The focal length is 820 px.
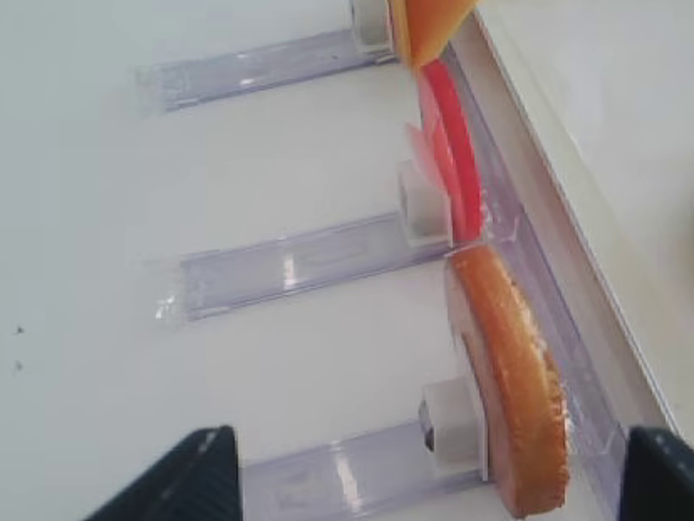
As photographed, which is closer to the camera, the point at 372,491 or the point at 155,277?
the point at 372,491

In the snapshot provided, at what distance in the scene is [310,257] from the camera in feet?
1.36

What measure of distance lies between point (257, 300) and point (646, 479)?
313 mm

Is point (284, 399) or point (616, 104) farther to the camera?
point (616, 104)

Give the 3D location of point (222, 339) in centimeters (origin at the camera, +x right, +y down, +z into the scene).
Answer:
(-5.9, 3.7, 39.6)

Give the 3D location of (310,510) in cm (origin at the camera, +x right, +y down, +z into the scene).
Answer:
(-1.4, 10.2, 33.8)

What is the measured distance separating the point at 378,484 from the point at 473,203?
0.13 m

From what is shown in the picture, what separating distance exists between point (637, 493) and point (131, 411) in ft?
1.01

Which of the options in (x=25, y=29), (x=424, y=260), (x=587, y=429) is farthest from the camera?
(x=25, y=29)

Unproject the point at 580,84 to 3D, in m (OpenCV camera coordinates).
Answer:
(0.130, -0.098, 0.447)

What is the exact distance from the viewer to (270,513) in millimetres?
341

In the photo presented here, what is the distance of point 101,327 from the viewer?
41.3 centimetres

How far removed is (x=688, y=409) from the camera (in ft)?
1.06

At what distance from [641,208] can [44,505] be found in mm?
302

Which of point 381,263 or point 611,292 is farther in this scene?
point 381,263

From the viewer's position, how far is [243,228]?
0.43 meters

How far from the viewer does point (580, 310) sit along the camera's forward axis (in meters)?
0.36

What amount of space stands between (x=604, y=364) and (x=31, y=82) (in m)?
0.39

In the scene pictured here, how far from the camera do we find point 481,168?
0.42 metres

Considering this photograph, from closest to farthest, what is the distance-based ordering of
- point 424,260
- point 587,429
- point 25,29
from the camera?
point 587,429 < point 424,260 < point 25,29

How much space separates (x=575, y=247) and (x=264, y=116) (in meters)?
0.20

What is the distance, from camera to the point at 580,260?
1.237 feet

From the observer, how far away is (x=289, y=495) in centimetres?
34.4
